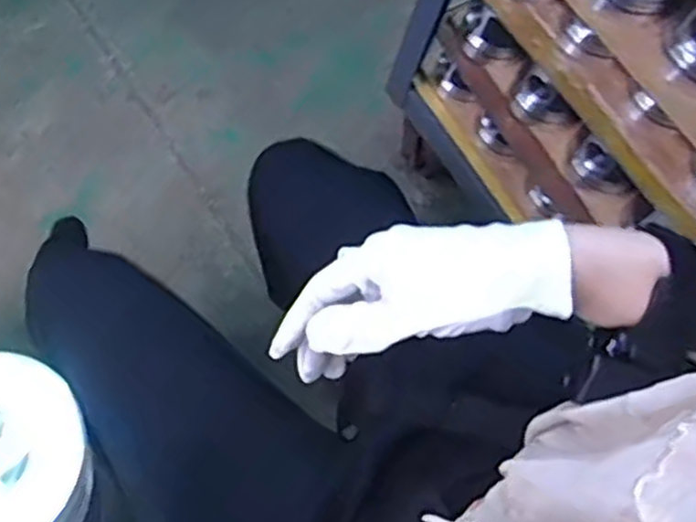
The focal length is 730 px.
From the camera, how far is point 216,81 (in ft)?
4.326

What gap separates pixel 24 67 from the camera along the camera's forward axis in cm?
123.8

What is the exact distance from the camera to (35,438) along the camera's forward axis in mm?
350

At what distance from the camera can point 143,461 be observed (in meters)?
0.553

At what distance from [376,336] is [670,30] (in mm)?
534

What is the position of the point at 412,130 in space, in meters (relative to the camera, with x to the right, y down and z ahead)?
(0.098, -0.222, 1.213)

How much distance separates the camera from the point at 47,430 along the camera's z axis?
0.353m

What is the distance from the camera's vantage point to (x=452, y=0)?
39.83 inches

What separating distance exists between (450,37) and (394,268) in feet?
2.374

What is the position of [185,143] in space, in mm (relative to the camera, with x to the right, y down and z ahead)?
(-293, -212, 1241)

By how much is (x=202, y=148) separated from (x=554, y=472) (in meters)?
0.999

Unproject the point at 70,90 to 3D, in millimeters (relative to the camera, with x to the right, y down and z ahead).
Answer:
(-518, -318, 1264)

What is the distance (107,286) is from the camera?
2.051ft

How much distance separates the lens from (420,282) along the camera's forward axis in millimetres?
390

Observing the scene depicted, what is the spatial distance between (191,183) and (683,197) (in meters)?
0.731

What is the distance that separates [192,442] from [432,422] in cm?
17.8

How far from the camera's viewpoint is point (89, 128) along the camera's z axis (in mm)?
1262
